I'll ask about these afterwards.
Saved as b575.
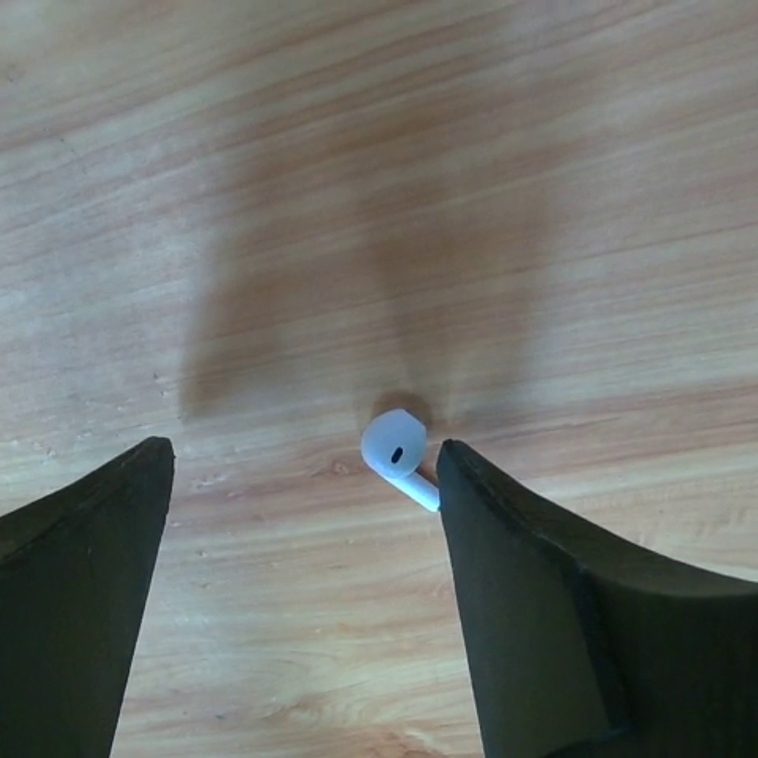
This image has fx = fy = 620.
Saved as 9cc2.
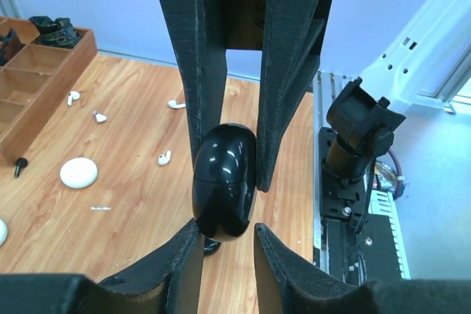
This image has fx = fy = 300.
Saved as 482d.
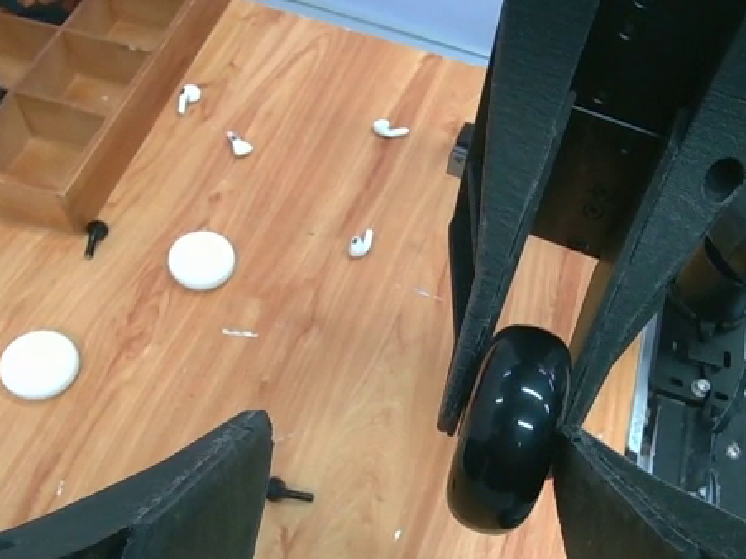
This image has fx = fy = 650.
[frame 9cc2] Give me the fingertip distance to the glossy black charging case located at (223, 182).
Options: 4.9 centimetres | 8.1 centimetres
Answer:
4.9 centimetres
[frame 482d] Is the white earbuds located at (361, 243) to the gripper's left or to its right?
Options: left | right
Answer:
left
